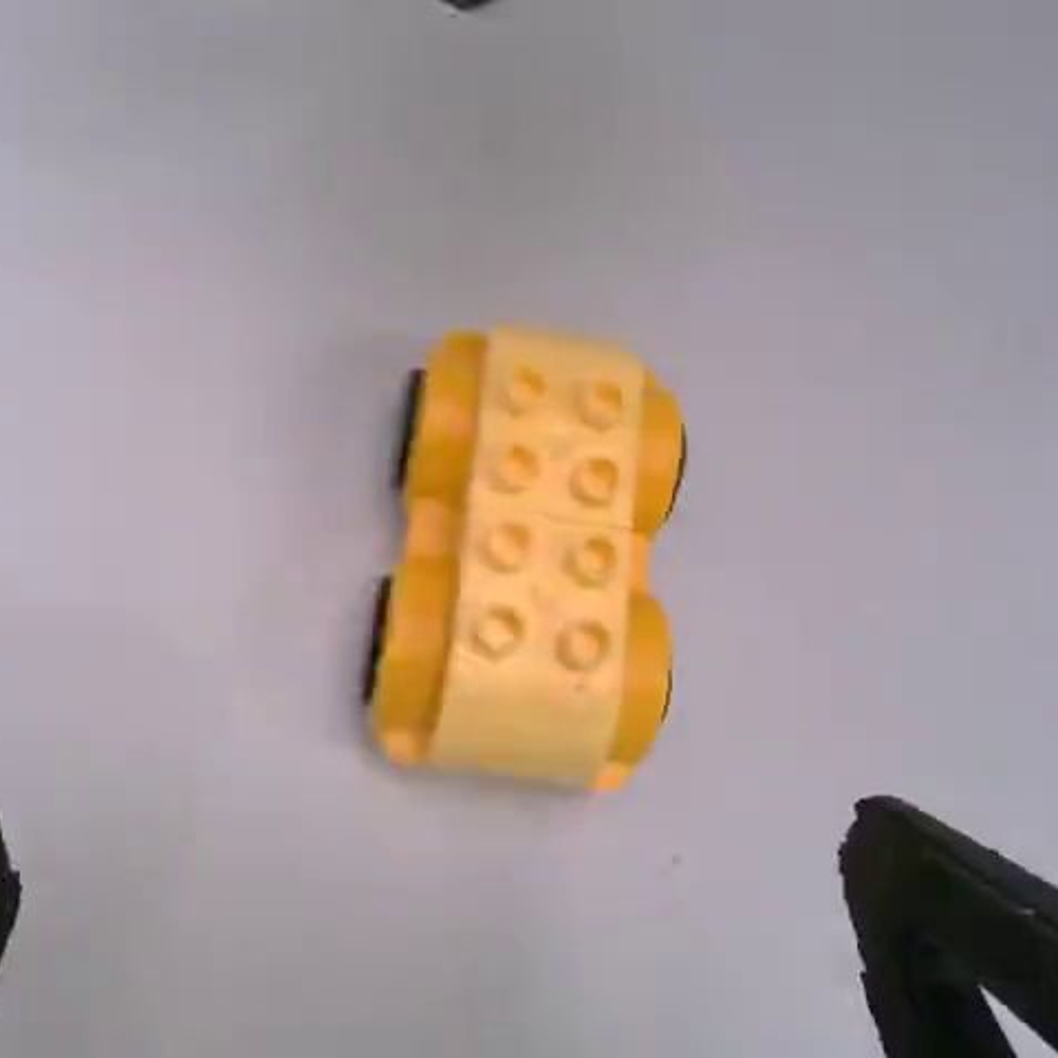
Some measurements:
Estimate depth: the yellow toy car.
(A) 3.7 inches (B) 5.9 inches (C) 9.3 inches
B
